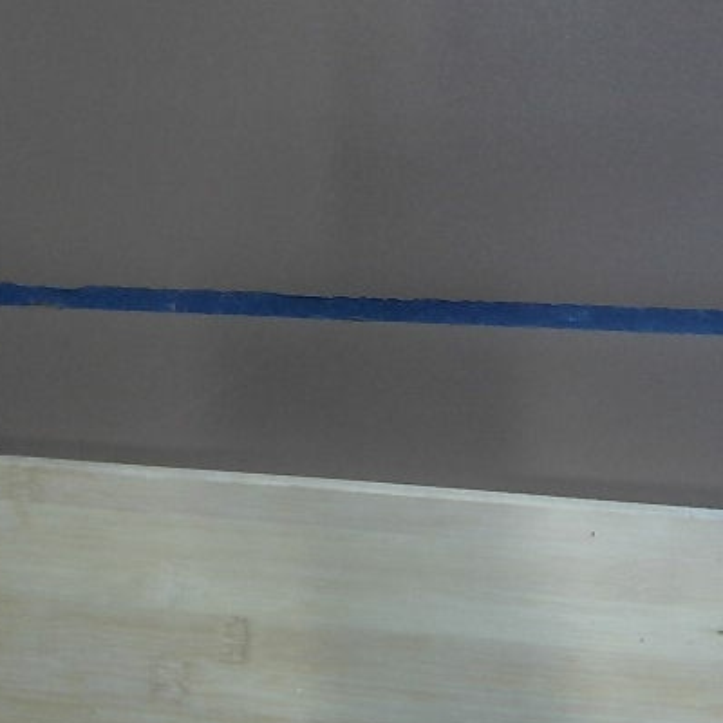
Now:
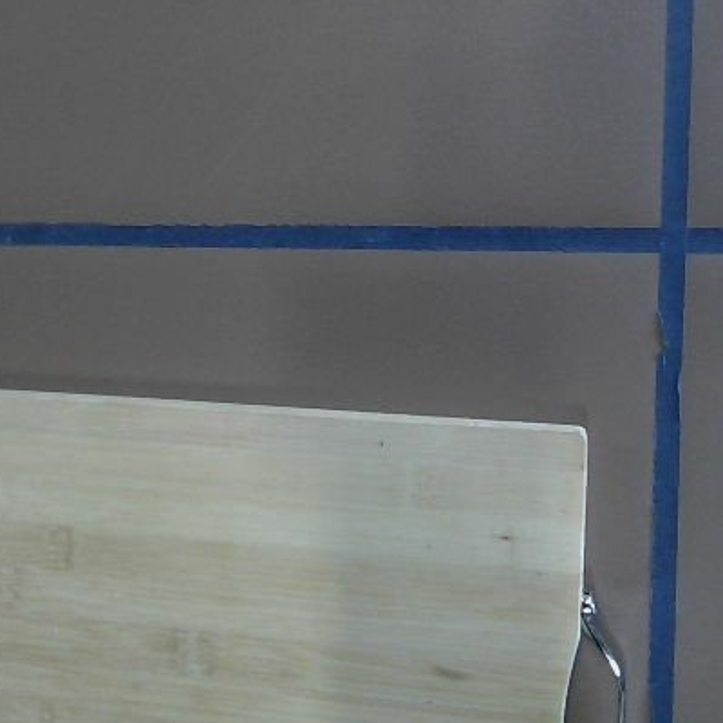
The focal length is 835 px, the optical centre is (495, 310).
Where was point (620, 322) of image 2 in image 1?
out of view
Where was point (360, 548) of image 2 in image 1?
[567, 642]
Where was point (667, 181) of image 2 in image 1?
out of view
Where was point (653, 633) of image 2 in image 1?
out of view
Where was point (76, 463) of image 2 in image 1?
[256, 550]
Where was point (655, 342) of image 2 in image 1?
out of view
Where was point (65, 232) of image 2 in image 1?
[237, 300]
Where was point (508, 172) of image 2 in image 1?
[718, 255]
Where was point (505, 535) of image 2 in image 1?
[722, 630]
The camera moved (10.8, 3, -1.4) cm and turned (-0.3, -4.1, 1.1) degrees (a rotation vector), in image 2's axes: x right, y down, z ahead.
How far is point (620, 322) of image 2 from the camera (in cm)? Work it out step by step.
Same point in image 1: out of view, so can't triangulate
Depth ≈ 33.6 cm
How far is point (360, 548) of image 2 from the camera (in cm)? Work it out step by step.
Same point in image 1: (567, 642)
Lens distortion: small
Corrected for the turn = (567, 642) rotated by (0.3, 4.1, -1.1) degrees = (634, 638)
Parallax in x = 634 − 360 = 274 px
Pixels from centre = 634 − 495 = 139 px
Depth = (focal length × move right − pixels from centre × move ahead) / parallax = (835 × 10.8 − 139 × (-1.4)) / 274 = (9018 − (-194.6)) / 274 = 9212.6 / 274 = 33.6 cm
